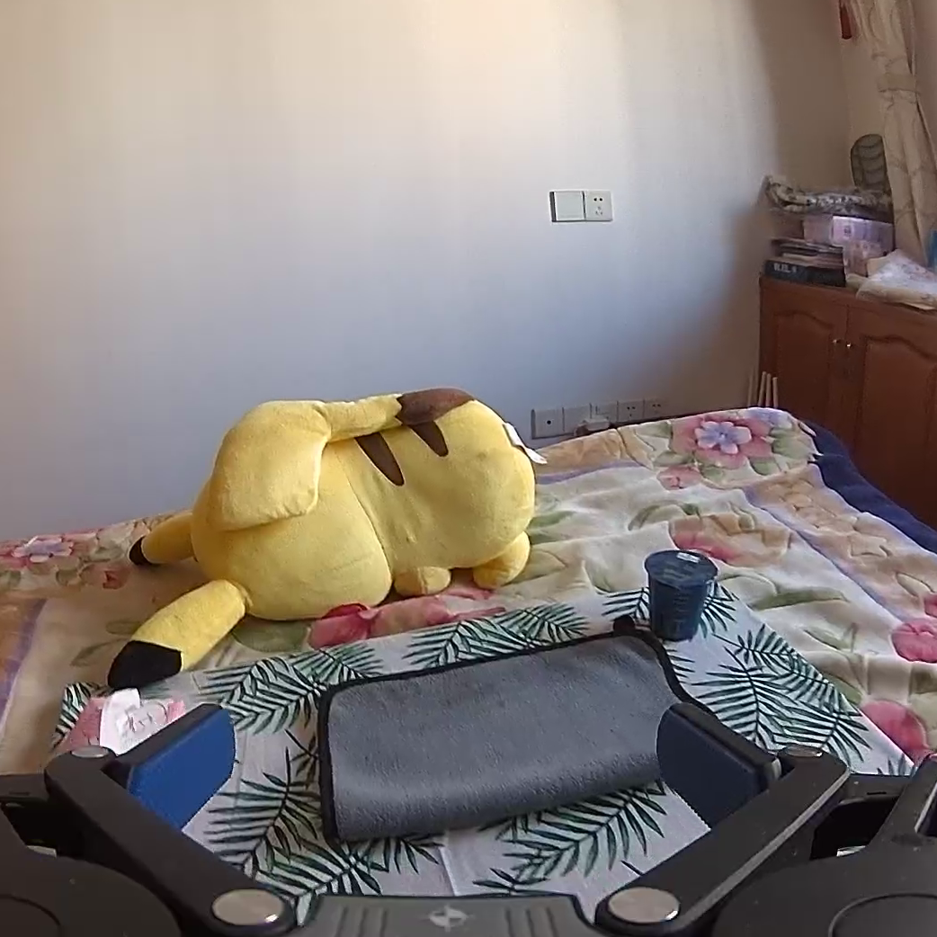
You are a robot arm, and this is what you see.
If a robot sorting these two by position mixed up its rule and ordered them right-to-left instead of left-to-right, which comes first, the yellow plush toy at 326,506 or the dark blue cup at 681,575?
(A) the dark blue cup
(B) the yellow plush toy
=> A
As a diptych made by cutting this image in two, which panel shows the dark blue cup at 681,575, right or left?
(A) left
(B) right
=> B
